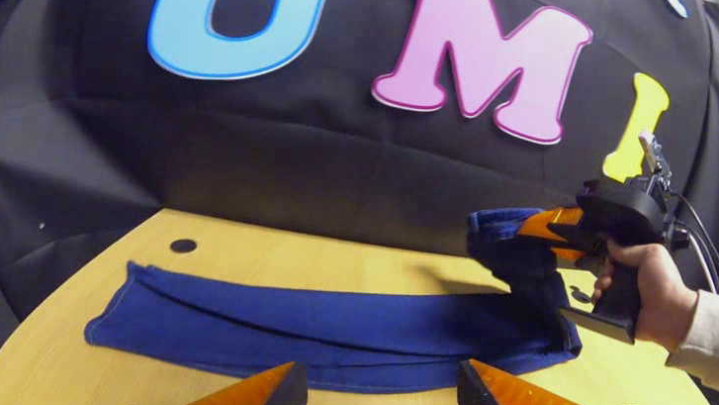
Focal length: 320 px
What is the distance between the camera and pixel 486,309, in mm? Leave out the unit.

494

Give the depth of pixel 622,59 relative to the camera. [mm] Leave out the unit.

399

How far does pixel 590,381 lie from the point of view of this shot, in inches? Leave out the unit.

13.5

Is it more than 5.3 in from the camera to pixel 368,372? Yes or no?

yes

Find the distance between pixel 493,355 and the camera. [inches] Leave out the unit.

15.1

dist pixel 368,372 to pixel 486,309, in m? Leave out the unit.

0.266

